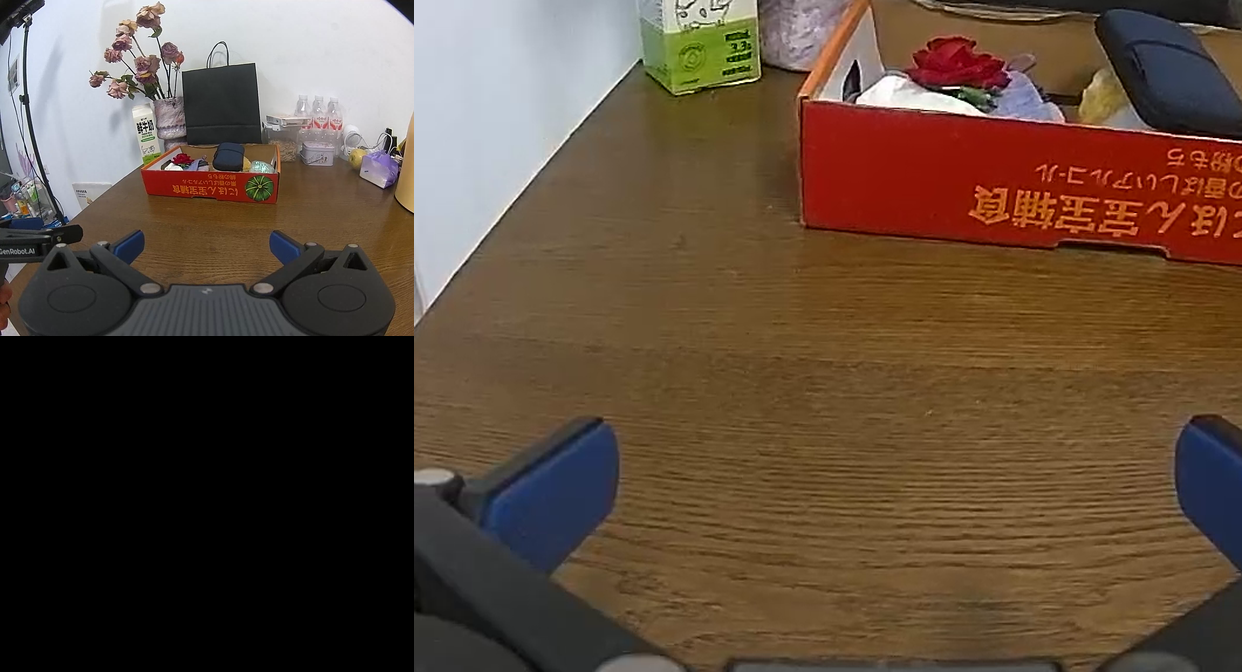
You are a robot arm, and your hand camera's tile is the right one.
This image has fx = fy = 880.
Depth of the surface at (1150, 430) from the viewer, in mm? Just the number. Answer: 318
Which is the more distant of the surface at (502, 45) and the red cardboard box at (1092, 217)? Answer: surface at (502, 45)
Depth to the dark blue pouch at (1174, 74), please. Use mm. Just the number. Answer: 428
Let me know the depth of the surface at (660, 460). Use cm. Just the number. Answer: 30.9
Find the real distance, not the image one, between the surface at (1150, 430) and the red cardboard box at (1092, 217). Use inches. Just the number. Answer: 5.2
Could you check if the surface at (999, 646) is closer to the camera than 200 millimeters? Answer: No
